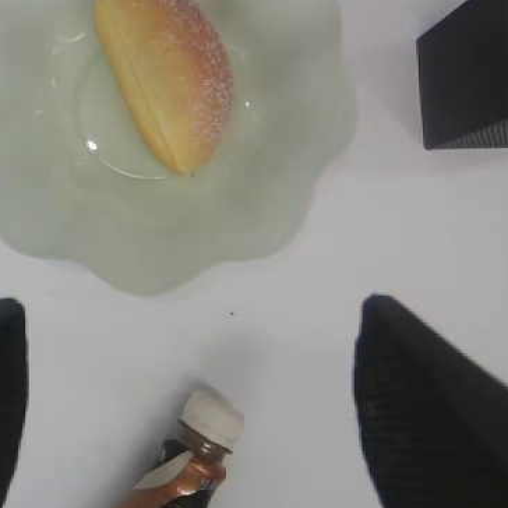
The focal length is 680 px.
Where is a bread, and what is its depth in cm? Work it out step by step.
Pixel: (163, 70)
Edges: (120, 90), (222, 44)
Apparent size = √((222 - 120)² + (90 - 44)²) = 112 px
True size ≈ 6.0 cm
Depth = focal length · true size / apparent size = 680 · 6.0 / 112 = 36.4 cm
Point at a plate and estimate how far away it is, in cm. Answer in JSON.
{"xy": [10, 189], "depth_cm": 36.4}
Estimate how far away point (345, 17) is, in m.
0.44
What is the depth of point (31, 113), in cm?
39.7
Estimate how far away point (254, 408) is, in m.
0.40
